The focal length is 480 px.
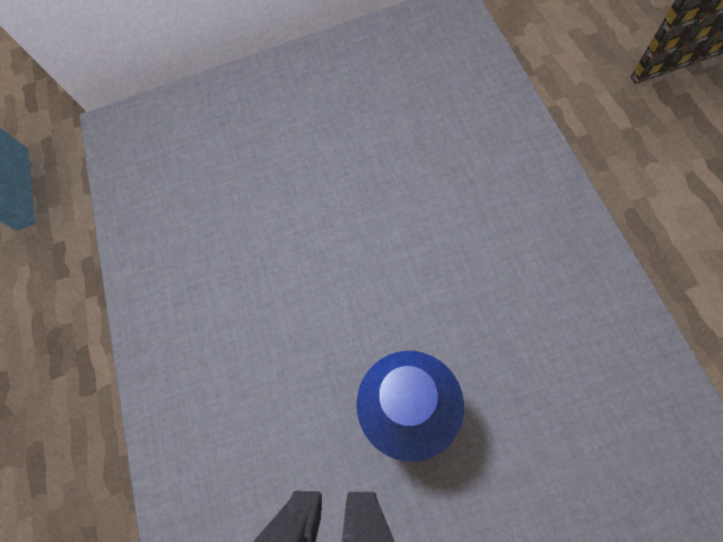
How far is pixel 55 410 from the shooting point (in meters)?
1.384

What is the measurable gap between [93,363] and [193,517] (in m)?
1.197

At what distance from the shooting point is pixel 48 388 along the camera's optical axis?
1409 millimetres

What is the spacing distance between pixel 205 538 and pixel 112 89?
54.8 cm

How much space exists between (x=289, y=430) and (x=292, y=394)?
0.032 metres

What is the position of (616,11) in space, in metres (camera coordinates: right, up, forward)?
(0.882, 0.898, 1.652)

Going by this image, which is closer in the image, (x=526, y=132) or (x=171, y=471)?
(x=171, y=471)

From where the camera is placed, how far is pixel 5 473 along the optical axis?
1.338m

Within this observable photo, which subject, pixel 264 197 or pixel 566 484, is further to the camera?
pixel 264 197

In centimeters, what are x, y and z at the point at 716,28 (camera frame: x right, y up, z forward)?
(104.9, 71.5, 140.7)

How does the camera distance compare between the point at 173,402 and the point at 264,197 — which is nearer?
the point at 173,402

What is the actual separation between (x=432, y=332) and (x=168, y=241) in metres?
0.298

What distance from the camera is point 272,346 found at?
465mm

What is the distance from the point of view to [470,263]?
0.472 metres

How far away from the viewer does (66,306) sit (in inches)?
58.85

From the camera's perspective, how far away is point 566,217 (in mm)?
477

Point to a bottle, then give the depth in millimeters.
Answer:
[410,405], 244 millimeters

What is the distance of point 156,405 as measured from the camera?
457 millimetres
